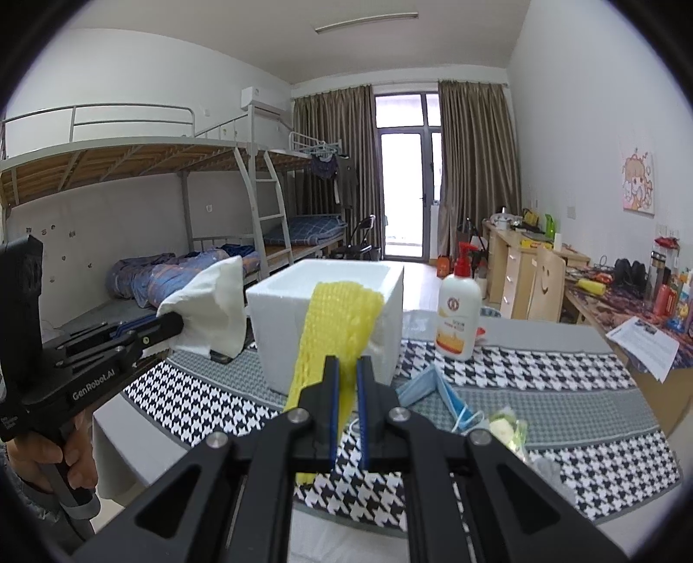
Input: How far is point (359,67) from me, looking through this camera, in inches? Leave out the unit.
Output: 113.5
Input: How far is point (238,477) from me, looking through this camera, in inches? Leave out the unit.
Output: 2.4
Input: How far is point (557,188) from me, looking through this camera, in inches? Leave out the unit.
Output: 65.6
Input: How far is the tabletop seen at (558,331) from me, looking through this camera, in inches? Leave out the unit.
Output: 18.3
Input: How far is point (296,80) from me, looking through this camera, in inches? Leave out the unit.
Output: 126.8
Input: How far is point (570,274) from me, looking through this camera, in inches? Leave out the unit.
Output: 32.1
